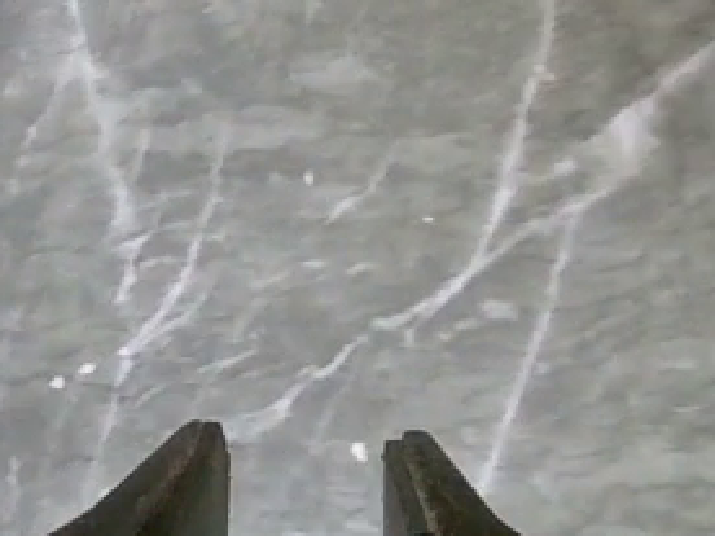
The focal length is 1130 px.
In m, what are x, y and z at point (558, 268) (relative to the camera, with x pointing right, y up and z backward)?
(0.051, 0.000, -0.289)

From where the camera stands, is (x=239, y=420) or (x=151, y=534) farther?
(x=239, y=420)

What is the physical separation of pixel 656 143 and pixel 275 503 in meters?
0.141

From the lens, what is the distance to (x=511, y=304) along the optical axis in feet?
0.961

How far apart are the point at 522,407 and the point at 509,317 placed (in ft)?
0.078

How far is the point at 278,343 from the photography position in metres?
0.311

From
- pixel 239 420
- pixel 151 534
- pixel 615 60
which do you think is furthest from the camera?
pixel 239 420

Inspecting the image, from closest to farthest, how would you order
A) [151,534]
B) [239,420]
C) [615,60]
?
[151,534]
[615,60]
[239,420]

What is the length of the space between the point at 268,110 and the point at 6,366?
0.111m

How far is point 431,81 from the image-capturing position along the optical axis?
0.297 metres

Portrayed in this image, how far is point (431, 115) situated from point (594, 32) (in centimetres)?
4.6

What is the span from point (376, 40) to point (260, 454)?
118 mm

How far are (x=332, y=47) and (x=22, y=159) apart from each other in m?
0.099

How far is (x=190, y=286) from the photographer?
0.317m

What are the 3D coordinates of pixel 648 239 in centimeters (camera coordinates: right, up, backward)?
(7.3, 0.7, -28.3)

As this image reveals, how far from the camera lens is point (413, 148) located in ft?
0.979

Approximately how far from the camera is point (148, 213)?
0.320m

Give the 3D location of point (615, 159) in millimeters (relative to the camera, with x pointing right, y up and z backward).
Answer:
(65, 27, -285)

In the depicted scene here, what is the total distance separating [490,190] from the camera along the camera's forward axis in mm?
293

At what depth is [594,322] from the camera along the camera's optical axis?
28.7 cm

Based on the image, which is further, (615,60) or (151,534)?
(615,60)

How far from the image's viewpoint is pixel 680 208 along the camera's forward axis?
28.1 cm
